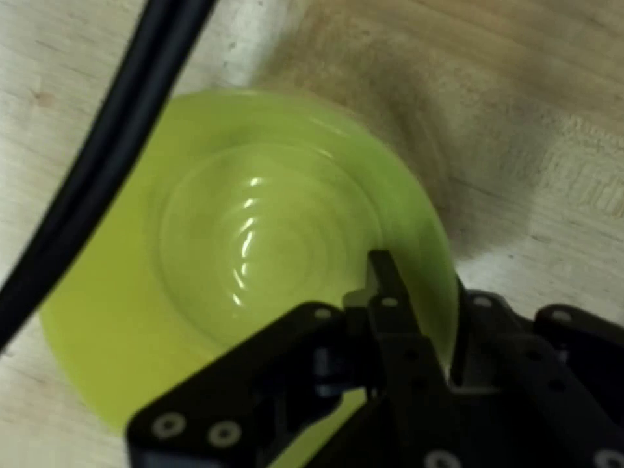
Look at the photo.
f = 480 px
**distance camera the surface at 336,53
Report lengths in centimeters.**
15.2 cm

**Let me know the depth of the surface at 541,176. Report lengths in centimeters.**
15.9 cm

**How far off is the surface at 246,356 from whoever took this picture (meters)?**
0.103 m

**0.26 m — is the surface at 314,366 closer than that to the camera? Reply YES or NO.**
YES

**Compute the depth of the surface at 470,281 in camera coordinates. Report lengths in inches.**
6.8 in

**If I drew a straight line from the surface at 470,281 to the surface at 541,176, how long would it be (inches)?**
1.7 in

